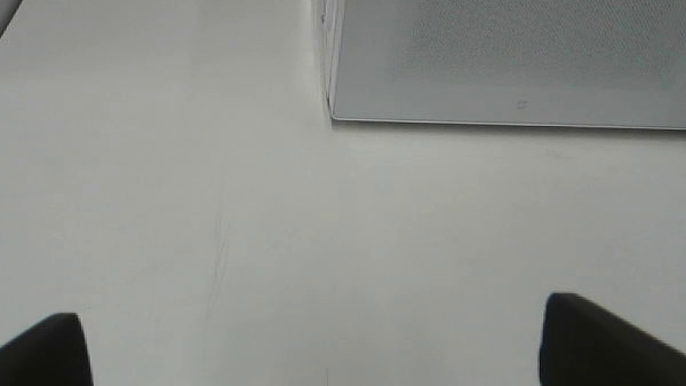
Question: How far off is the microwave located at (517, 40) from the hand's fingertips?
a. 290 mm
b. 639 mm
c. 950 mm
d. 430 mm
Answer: d

